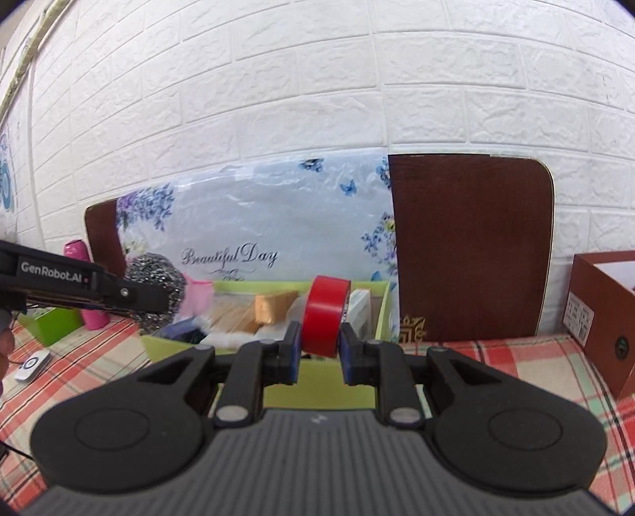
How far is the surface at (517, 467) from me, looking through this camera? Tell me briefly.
The surface at (517, 467) sits about 3.3 cm away.
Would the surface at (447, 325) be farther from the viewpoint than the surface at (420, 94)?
Yes
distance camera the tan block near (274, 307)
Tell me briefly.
Approximately 32.2 cm.
